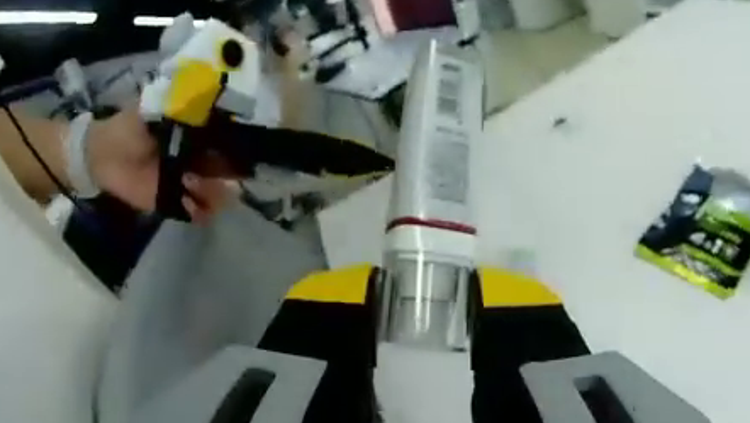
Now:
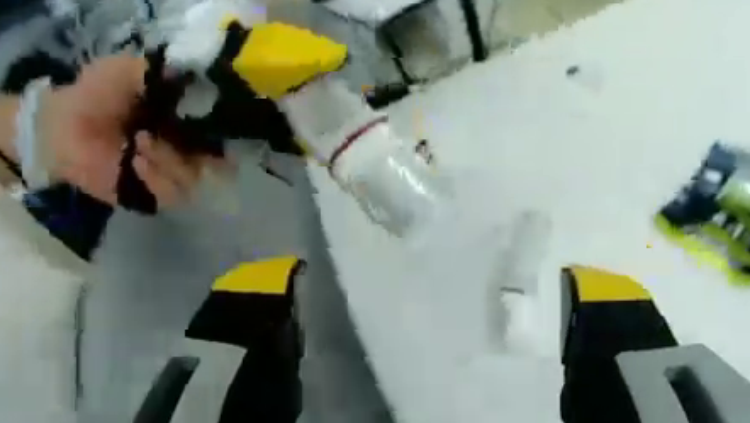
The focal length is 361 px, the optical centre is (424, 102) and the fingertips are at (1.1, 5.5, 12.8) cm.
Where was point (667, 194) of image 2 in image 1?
[647, 222]
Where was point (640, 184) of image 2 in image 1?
[621, 214]
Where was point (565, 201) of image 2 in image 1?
[552, 240]
